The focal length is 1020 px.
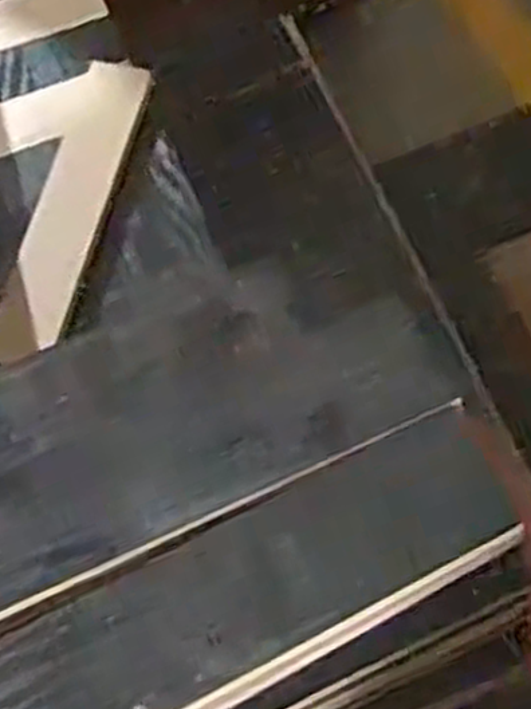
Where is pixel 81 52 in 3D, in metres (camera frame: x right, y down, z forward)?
(-0.171, -0.277, 0.979)

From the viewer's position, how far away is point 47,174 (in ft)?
2.96

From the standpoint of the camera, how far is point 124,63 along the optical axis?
3.093 ft

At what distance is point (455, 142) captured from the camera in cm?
119.6

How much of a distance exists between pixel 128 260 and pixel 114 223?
1.42 inches

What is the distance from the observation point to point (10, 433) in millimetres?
482

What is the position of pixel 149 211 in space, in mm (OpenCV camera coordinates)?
(-100, -122, 895)

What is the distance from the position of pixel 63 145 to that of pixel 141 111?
0.07m

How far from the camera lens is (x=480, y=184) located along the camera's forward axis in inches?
47.60

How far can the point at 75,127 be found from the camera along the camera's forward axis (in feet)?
3.01

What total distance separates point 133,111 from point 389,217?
0.28 m

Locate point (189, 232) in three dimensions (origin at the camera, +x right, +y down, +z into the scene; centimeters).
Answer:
(-6.6, -10.4, 90.0)

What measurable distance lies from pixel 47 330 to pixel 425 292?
0.39 meters

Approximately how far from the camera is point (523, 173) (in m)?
1.23

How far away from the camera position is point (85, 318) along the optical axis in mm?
847

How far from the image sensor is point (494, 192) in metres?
1.21
